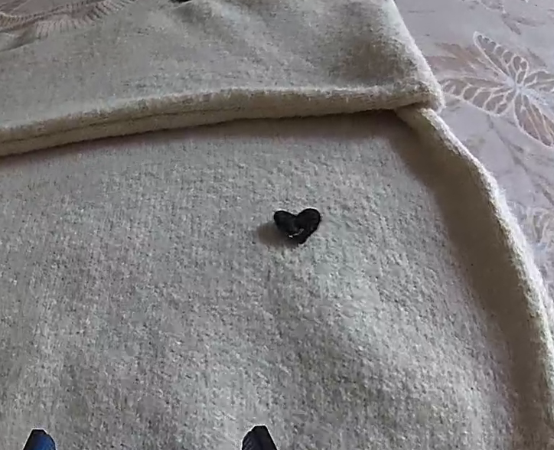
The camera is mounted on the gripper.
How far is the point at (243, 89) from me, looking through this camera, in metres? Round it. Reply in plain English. The camera is 0.23 meters from the point at (243, 89).
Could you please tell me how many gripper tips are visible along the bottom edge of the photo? There are two gripper tips visible along the bottom edge.
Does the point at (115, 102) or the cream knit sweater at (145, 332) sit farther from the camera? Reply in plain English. The point at (115, 102).
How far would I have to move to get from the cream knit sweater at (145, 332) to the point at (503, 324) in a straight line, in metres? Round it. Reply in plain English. About 0.14 meters apart.
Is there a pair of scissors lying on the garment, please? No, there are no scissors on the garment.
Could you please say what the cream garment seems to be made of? Soft knitted fabric, possibly wool.
